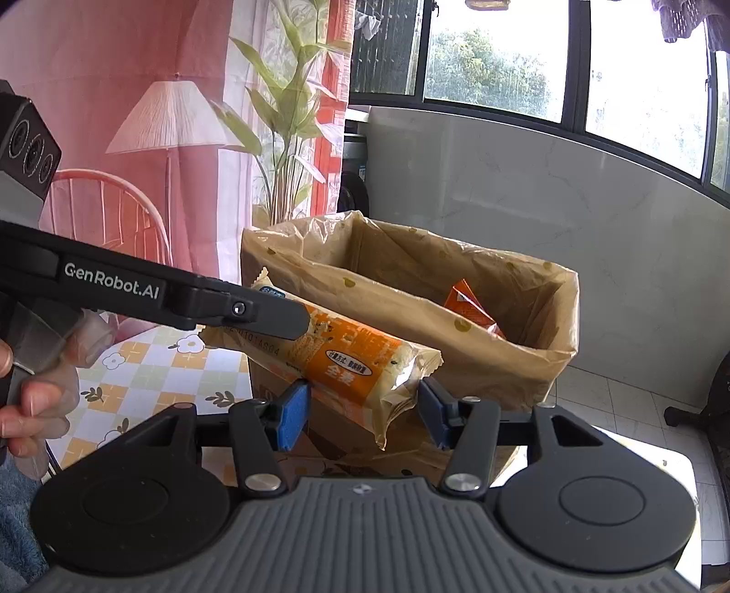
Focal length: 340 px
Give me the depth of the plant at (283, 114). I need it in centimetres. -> That's 64.4 centimetres.
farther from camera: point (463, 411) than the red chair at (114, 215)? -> No
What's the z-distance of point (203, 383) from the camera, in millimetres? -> Somewhere near 438 millimetres.
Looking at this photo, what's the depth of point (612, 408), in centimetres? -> Its depth is about 112.8 centimetres.
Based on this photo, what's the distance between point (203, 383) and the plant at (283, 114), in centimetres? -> Around 56.2 centimetres.
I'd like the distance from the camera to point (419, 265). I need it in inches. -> Maybe 16.6 inches.
